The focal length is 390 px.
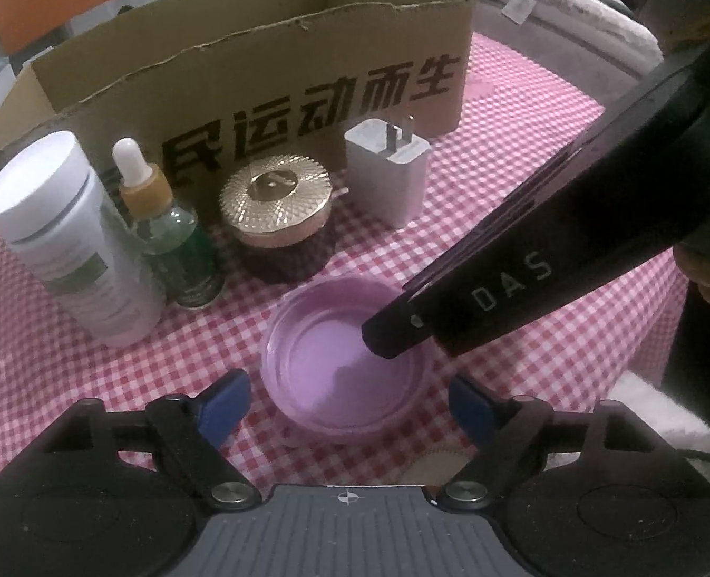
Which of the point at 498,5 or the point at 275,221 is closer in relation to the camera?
the point at 275,221

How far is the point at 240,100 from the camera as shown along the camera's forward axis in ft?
0.58

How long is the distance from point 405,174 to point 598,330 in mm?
129

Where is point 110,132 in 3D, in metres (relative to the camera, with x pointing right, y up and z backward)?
(-0.113, 0.072, -0.148)

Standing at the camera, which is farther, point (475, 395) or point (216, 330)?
point (216, 330)

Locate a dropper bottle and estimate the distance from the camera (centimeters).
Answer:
[169, 233], 15.6 centimeters

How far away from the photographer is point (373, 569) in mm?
45

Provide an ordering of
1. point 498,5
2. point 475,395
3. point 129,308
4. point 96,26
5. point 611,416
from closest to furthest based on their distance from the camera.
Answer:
1. point 611,416
2. point 475,395
3. point 129,308
4. point 96,26
5. point 498,5

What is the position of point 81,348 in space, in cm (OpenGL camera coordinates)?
(-15.4, -3.5, -18.4)

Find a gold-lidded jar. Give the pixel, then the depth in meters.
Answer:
[278, 217], 0.173 meters

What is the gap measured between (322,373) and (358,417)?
0.080 feet

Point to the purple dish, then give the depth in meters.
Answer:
(349, 359), 0.166 meters

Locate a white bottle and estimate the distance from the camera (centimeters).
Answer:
(69, 238), 12.6 centimeters

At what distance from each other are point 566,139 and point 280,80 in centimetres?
23.4

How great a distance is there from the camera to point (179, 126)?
0.17m

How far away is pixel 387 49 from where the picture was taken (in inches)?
7.65

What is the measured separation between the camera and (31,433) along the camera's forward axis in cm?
15.4

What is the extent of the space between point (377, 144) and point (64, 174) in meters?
0.15

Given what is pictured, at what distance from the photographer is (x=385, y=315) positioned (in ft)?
0.44

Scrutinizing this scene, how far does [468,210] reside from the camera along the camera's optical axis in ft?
0.74

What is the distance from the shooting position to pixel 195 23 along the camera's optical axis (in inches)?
11.37
